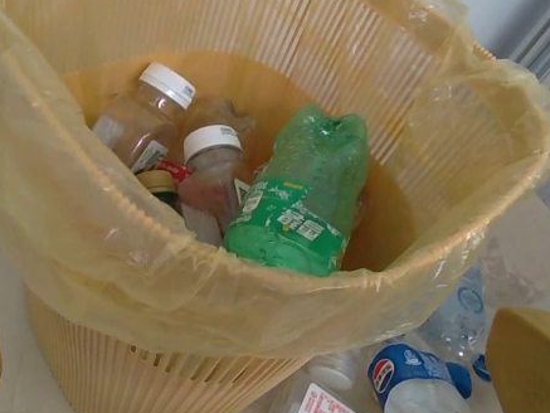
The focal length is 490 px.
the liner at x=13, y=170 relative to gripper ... 2.5 in to the left; 0.3 in up; 2.1 in forward
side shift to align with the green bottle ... 1.3 in to the right
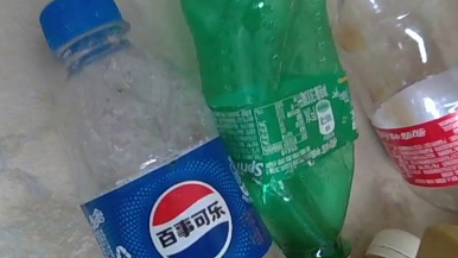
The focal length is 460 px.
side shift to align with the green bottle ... 1.3 in to the right
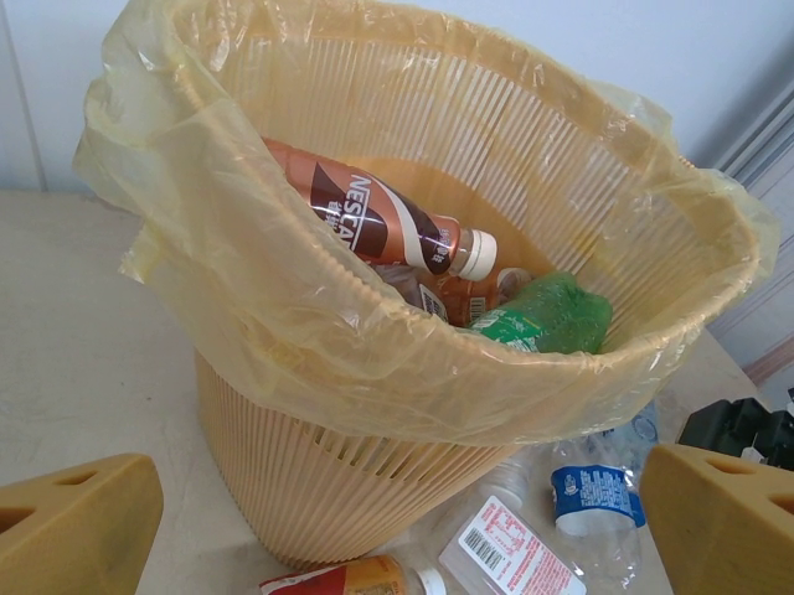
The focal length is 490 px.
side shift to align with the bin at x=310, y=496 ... 1.6 in to the left
